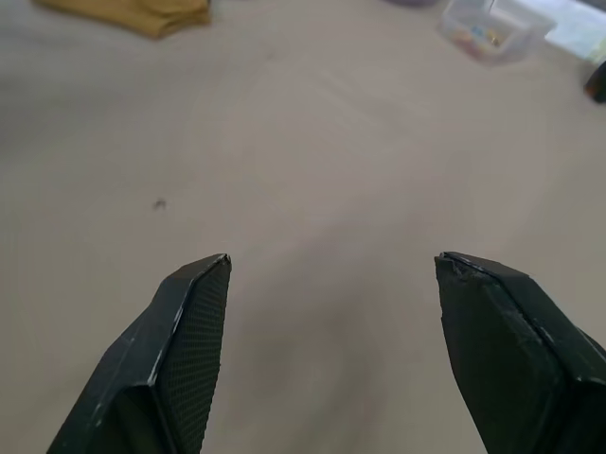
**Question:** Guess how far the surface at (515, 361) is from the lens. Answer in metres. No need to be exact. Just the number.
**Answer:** 0.06

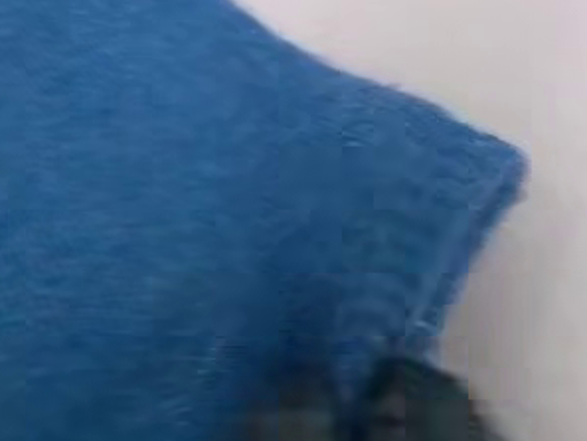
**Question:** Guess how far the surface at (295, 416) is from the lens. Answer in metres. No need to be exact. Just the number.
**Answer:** 0.07

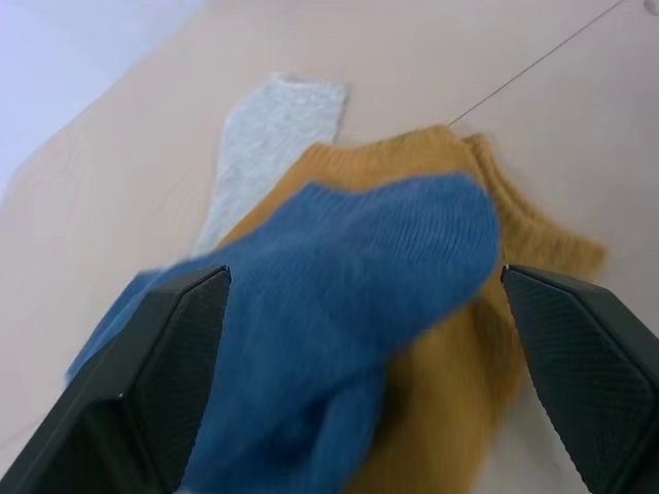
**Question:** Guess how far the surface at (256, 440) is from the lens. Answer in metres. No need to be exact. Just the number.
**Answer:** 0.12

